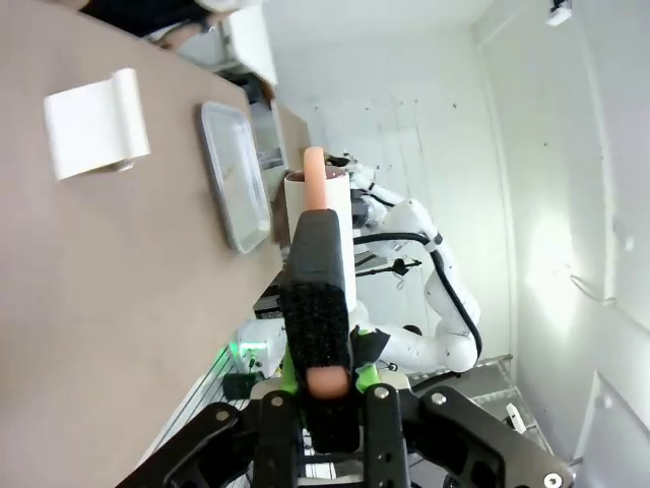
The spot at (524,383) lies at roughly 12.2 ft from the camera.
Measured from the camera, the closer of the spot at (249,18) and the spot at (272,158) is the spot at (249,18).
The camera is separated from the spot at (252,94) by 11.1 ft.
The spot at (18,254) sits 0.9 ft from the camera.
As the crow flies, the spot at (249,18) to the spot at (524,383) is 14.1 ft.
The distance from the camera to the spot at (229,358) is 3.2 ft.
